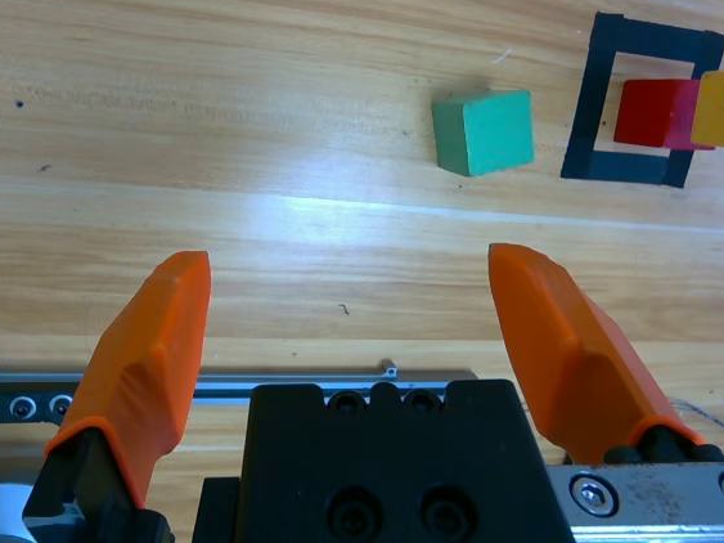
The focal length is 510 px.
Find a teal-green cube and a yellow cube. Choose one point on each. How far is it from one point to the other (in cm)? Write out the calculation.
Teal-green cube: pixel (484, 128), depth ≈ 27.1 cm
Yellow cube: pixel (713, 111), depth ≈ 26.3 cm
Gap in the image plane ≈ 11.8 cm
Depth gap = 27.1 − 26.3 = 0.8 cm
Total distance = √(gap in the image plane² + depth gap²) = √(11.8² + 0.8²) = 11.8 cm
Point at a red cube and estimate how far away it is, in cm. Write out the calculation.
Pixel: (656, 115)
Edge pixels: (664, 79), (664, 147)
Span in the image = 147 − 79 = 68 px
Physical span ≈ 4.0 cm
Depth = focal length × physical span ÷ span in the image = 510 × 4.0 ÷ 68 = 30.0 cm
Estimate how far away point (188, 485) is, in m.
0.34
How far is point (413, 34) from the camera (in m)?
0.29
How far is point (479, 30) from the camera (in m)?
0.30
